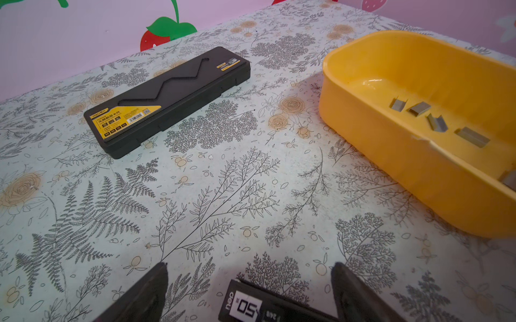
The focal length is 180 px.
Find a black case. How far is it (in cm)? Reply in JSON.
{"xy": [194, 83], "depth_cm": 27.9}
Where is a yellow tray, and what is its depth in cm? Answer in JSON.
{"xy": [404, 65], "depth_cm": 26.0}
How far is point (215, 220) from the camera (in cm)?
18.7
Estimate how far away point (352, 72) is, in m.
0.27
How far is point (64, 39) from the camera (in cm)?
35.0
